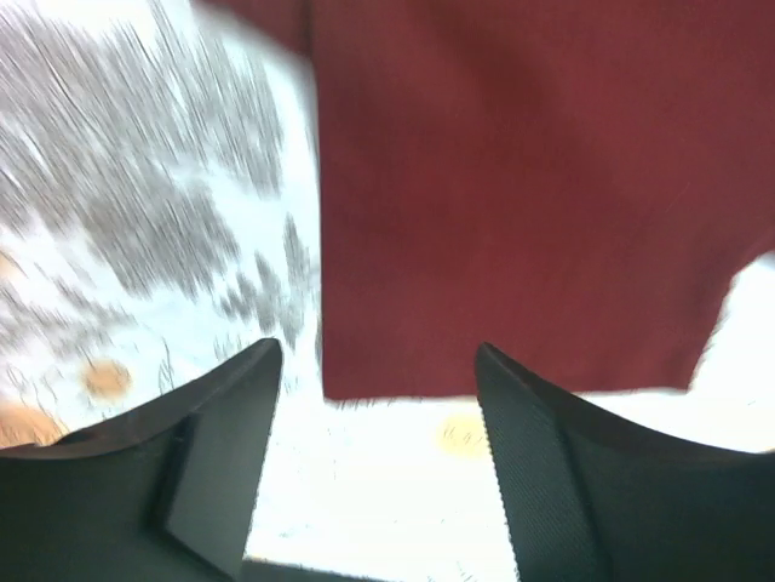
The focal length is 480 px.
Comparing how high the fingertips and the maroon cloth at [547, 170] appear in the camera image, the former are lower.
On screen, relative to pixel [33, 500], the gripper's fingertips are higher.
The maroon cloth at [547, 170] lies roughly 10.4 centimetres from the fingertips.
